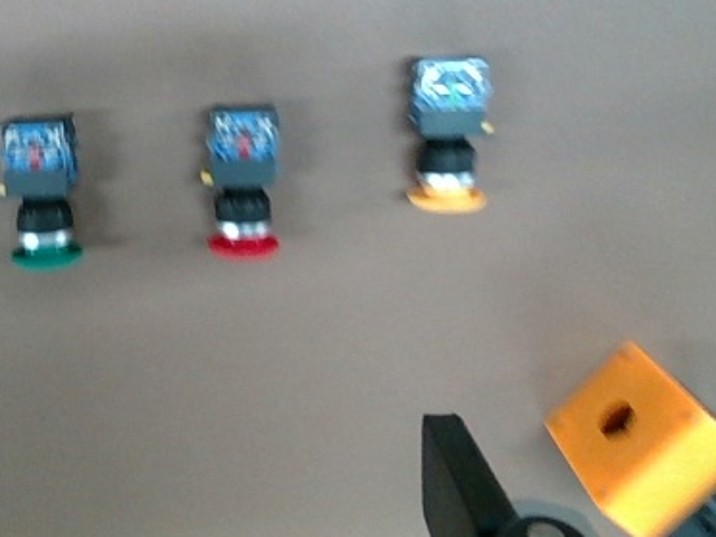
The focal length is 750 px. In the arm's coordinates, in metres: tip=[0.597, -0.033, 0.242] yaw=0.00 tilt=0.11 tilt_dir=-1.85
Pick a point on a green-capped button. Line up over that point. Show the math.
Green-capped button: pixel (41, 199)
Going straight down, the gripper lands at: (239, 182)
Error right in the picture: about -0.105 m
Error up in the picture: about -0.011 m
Picture right, in the arm's axes = (cos(yaw), sin(yaw)) = (cos(0.00), sin(0.00)) = (1.000, 0.000)
Picture up, in the arm's axes = (-sin(yaw), cos(yaw)) = (0.000, 1.000)
Move = error right * picture right + error up * picture up = -0.105 * (1.000, 0.000) + (-0.011) * (0.000, 1.000) = (-0.105, -0.011) m
Target = tip + move = (0.597, -0.033) + (-0.105, -0.011) = (0.492, -0.044) m
Length of the move = sqrt((-0.105)^2 + (-0.011)^2) = 0.106 m
Lined up to begin with (within 0.02 m)? 0.106 >= 0.02, so no
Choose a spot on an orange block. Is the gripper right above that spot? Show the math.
Orange block: pixel (647, 439)
Going straight down, the gripper lands at: (239, 182)
Error right in the picture: about 0.205 m
Error up in the picture: about -0.129 m
Picture right, in the arm's axes = (cos(yaw), sin(yaw)) = (cos(0.00), sin(0.00)) = (1.000, 0.000)
Picture up, in the arm's axes = (-sin(yaw), cos(yaw)) = (0.000, 1.000)
Move = error right * picture right + error up * picture up = 0.205 * (1.000, 0.000) + (-0.129) * (0.000, 1.000) = (0.205, -0.129) m
Target = tip + move = (0.597, -0.033) + (0.205, -0.129) = (0.802, -0.162) m
Length of the move = sqrt(0.205^2 + (-0.129)^2) = 0.242 m
Lined up (within 0.02 m)? 0.242 >= 0.02, so no
